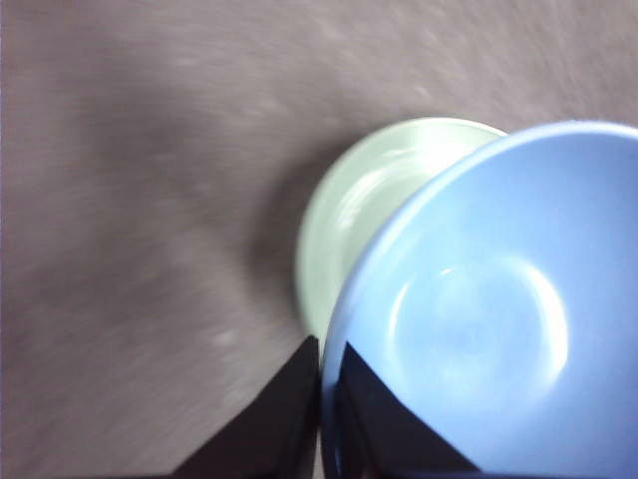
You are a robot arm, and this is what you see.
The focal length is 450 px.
Query: Can you tell how far the plate seen at (349,221) is from the camera? Report lengths in millimeters. Digits only.
Result: 280
Query: Can you tell how far pixel (562,314) is from the camera? Report lengths in millimeters. Digits only.
Result: 167
Query: Can you tell how far pixel (4,292) is from the camera? Report lengths in millimeters. Digits only.
Result: 236
